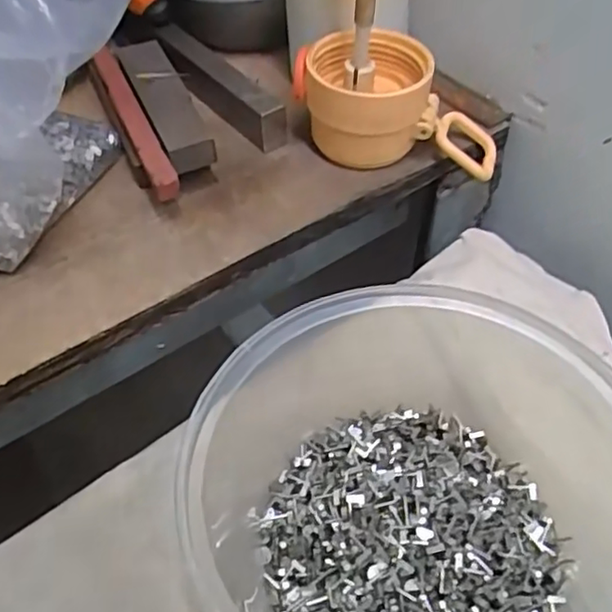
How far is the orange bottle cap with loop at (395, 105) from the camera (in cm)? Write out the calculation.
Opposite edges: (312, 136), (491, 136)
Actual size ≈ 9.5 cm
Size in pixels = 491 - 312 = 179 px
Focal length ≈ 640 px
Distance from the camera = focal length · actual size / size in pixels = 640 · 9.5 / 179 = 34.0 cm
